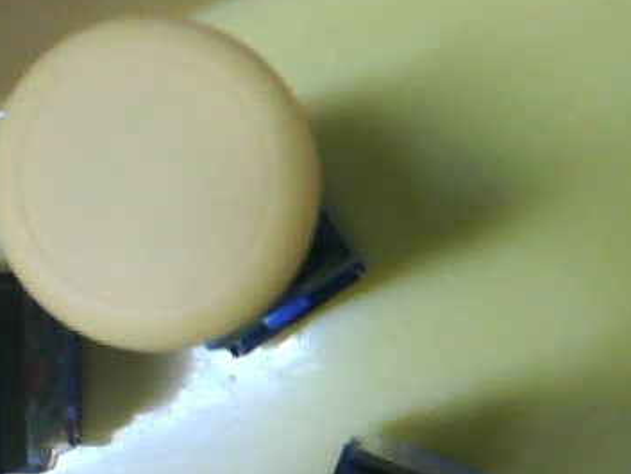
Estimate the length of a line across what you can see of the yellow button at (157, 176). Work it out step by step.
Physical span ≈ 3.9 cm
Opposite edges: (157, 20), (157, 349)
Apparent span = 349 - 20 = 329 px
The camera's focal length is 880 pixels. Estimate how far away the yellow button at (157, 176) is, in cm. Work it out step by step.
Distance from the camera = focal length · physical span / apparent span = 880 · 3.9 / 329 = 10.4 cm
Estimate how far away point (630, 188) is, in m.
0.176
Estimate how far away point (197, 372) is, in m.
0.181
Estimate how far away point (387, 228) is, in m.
0.178
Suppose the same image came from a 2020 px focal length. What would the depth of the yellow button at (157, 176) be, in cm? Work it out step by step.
Distance from the camera = focal length · physical span / apparent span = 2020 · 3.9 / 329 = 23.9 cm
